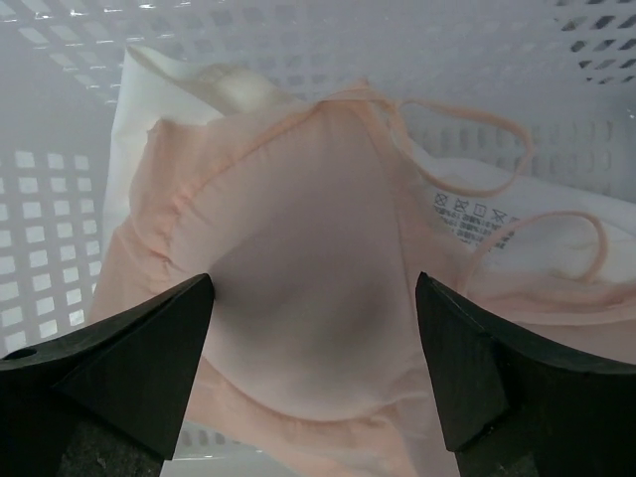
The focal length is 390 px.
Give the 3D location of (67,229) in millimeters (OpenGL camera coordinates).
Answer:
(-116, 3, -173)

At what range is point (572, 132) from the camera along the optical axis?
197mm

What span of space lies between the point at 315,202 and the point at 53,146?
11.1 centimetres

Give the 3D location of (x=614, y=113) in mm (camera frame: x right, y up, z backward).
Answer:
(146, 62, -195)

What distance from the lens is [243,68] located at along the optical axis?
0.499ft

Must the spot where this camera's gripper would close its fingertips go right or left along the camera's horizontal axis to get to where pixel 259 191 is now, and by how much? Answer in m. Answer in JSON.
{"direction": "left", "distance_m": 0.020}

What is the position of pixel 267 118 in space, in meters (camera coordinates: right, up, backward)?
(-0.022, 0.045, -0.150)

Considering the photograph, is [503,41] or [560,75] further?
[560,75]

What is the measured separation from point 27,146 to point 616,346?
0.881 ft

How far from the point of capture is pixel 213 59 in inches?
5.82

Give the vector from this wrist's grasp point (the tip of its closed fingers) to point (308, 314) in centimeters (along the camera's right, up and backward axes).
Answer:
(-0.2, -1.3, -1.1)

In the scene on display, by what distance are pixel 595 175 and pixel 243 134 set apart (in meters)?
0.178

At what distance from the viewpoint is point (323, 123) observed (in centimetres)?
15.2

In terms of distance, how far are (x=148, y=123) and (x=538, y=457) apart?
160mm

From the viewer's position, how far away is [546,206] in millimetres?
172

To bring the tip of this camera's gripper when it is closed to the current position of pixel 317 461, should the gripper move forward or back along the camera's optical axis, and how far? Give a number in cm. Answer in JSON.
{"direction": "forward", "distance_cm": 2.3}

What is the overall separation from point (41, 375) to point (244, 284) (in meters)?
0.096

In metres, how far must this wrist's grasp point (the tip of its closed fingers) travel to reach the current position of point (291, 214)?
0.029

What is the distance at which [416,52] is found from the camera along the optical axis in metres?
0.165

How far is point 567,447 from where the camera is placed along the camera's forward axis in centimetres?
5.9

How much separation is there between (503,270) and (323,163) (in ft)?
0.311

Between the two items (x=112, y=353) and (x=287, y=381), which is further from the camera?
(x=287, y=381)

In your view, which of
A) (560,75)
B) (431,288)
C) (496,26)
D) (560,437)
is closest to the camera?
(560,437)

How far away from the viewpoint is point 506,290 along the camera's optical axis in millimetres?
177

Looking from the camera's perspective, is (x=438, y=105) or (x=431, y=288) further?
(x=438, y=105)

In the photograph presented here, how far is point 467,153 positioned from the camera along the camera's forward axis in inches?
7.70

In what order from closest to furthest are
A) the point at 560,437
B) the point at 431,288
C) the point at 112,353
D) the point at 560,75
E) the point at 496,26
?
the point at 560,437 < the point at 112,353 < the point at 431,288 < the point at 496,26 < the point at 560,75
